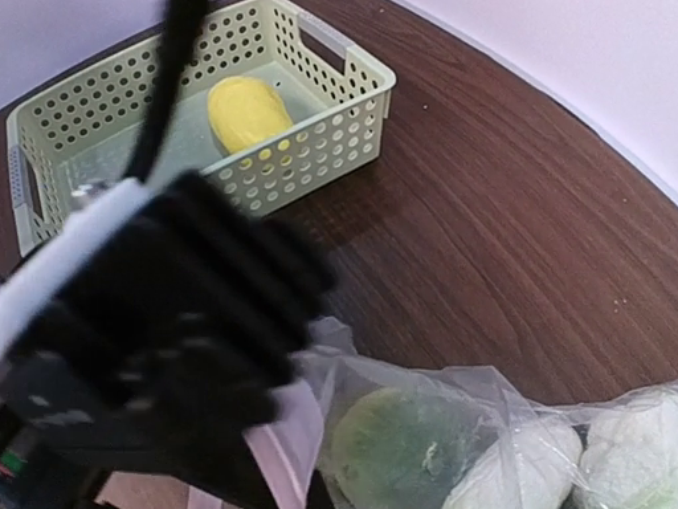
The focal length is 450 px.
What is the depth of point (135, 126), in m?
0.440
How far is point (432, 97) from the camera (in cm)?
41.8
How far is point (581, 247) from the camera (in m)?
0.308
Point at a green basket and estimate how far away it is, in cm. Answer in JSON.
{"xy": [72, 133], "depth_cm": 40.9}
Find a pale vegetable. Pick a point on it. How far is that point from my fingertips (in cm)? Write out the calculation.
Where the fingertips would meet: at (296, 490), depth ≈ 9.2 cm
Pale vegetable: at (248, 113), depth ≈ 34.5 cm
Forward = object depth − fingertip depth = 34.5 − 9.2 = 25.3 cm
Right of the fingertips ≈ -3.4 cm
Down from the fingertips ≈ -16.2 cm
Total distance = √(forward² + right² + down²) = √(25.3² + (-3.4)² + (-16.2)²) = 30.2 cm
